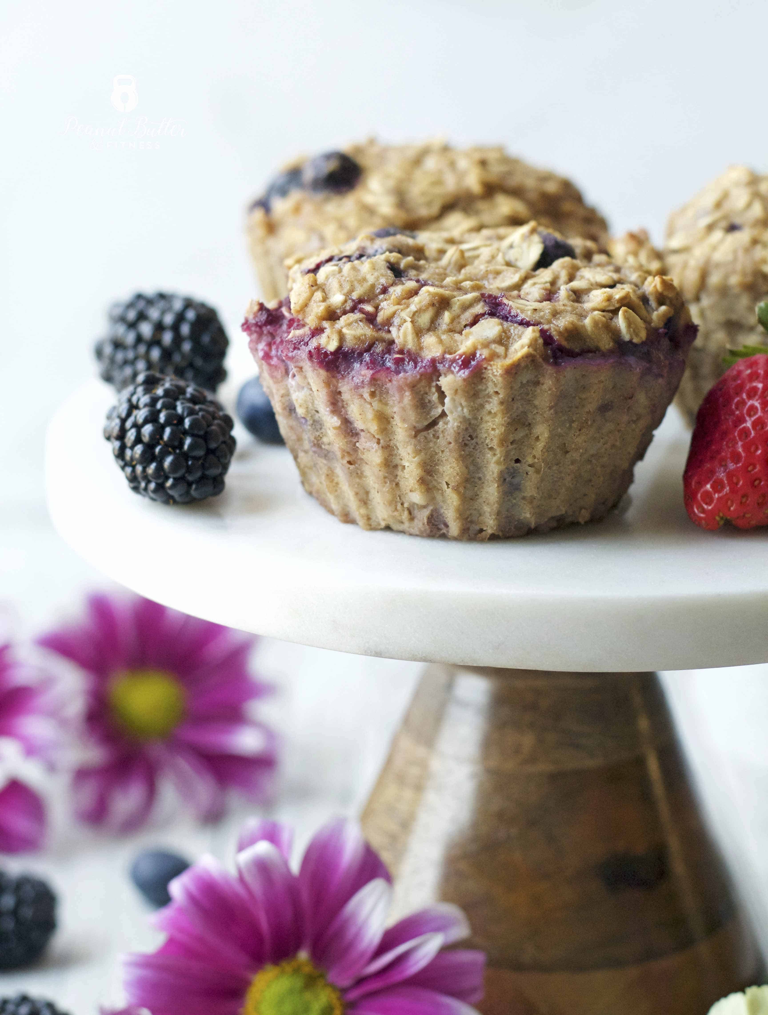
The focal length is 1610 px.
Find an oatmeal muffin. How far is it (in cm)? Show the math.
Pixel: (472, 378)
Opposite edges: (265, 387), (682, 366)
Size in the image = √((682 - 265)² + (387 - 366)²) = 418 px
Physical size ≈ 6.4 cm
Depth = focal length × physical size / size in the image = 1610 × 6.4 / 418 = 24.7 cm
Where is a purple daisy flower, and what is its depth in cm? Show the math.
Pixel: (164, 711)
Opposite edges: (110, 597), (213, 818)
Size in the image = √((213 - 110)² + (818 - 597)²) = 244 px
Physical size ≈ 5.3 cm
Depth = focal length × physical size / size in the image = 1610 × 5.3 / 244 = 35.0 cm
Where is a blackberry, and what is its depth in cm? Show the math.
Pixel: (171, 440)
Opposite edges: (126, 389), (217, 494)
Size in the image = √((217 - 126)² + (494 - 389)²) = 139 px
Physical size ≈ 2.2 cm
Depth = focal length × physical size / size in the image = 1610 × 2.2 / 139 = 25.5 cm
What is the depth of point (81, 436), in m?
0.281
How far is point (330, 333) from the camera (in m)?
0.240
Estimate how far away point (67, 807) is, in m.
0.350
